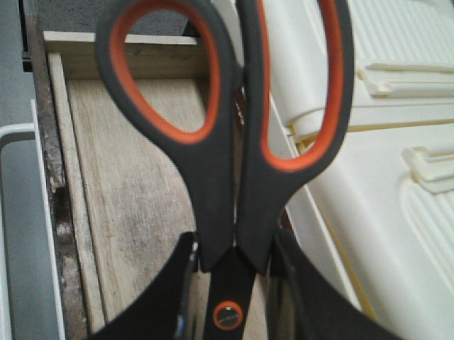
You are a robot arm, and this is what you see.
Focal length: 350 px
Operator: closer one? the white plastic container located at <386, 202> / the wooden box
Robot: The white plastic container.
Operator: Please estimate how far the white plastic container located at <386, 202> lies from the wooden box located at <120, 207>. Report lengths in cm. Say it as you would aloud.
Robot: Nineteen centimetres.
